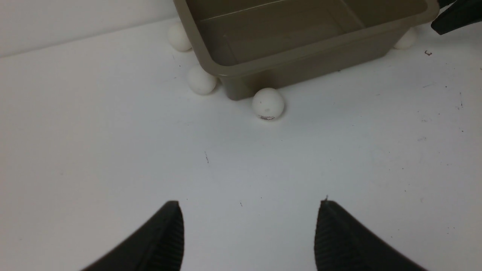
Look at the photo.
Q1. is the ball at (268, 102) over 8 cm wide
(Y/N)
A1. N

